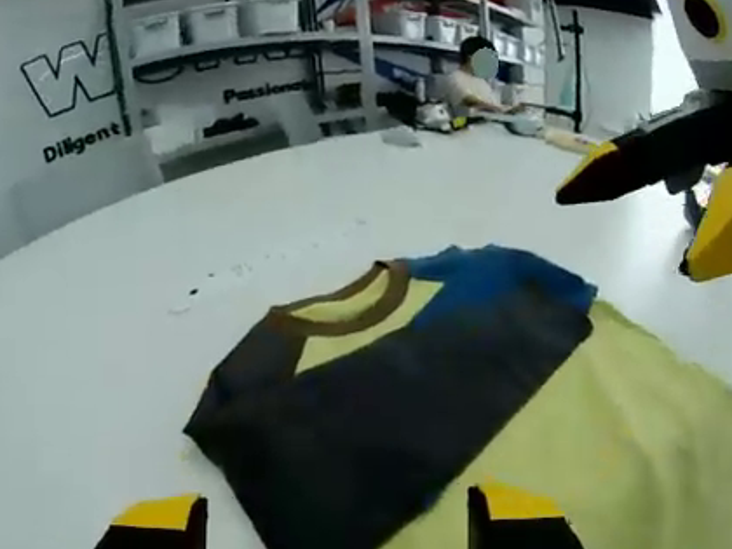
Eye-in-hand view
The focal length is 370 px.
**Question:** the depth at the spot at (582, 154) (centimeters)? Round it.
**Answer:** 103 centimeters

**Question:** Is the spot at (375, 516) more distant from the camera than 6 centimeters? Write 1 for yes and 0 for no.
**Answer:** 1

**Question:** By what amount is the spot at (328, 380) deeper than the spot at (220, 440) (centimeters)? Round it.
**Answer:** 5 centimeters

**Question:** Depth estimate for the spot at (528, 157), please. I need it in centimeters. Round it.
**Answer:** 88 centimeters

**Question:** What's the spatial distance between the spot at (20, 457) and the spot at (528, 157) (centimeters)? Round it.
**Answer:** 109 centimeters

